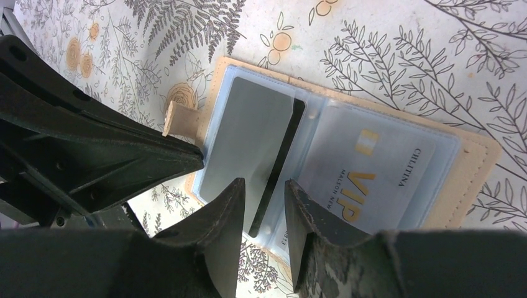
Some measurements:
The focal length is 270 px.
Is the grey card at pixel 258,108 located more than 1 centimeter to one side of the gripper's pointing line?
Yes.
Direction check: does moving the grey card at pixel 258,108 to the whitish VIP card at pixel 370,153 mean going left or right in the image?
right
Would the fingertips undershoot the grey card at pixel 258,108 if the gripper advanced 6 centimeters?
No.
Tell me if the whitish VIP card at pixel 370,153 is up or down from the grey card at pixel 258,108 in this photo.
down
